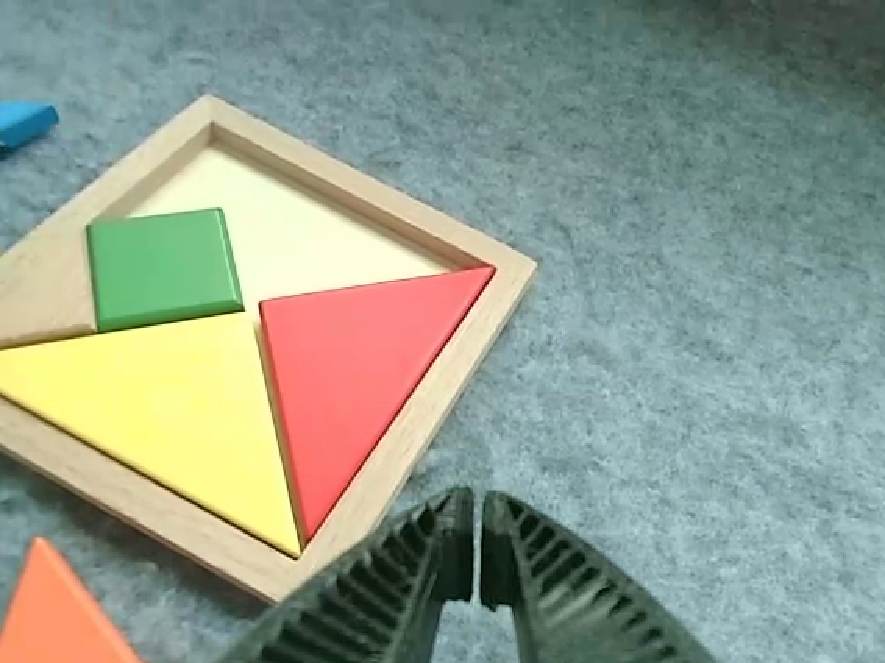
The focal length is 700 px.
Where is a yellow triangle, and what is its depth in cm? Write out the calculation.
Location: (167, 398)
Edge pixels: (140, 470), (225, 316)
Size in pixels = √((225 − 140)² + (470 − 316)²) = 176 px
Actual size ≈ 4.5 cm
Distance from the camera = focal length × actual size / size in pixels = 700 × 4.5 / 176 = 17.9 cm
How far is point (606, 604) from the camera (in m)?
0.095
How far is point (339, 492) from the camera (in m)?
0.168
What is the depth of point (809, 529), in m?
0.199
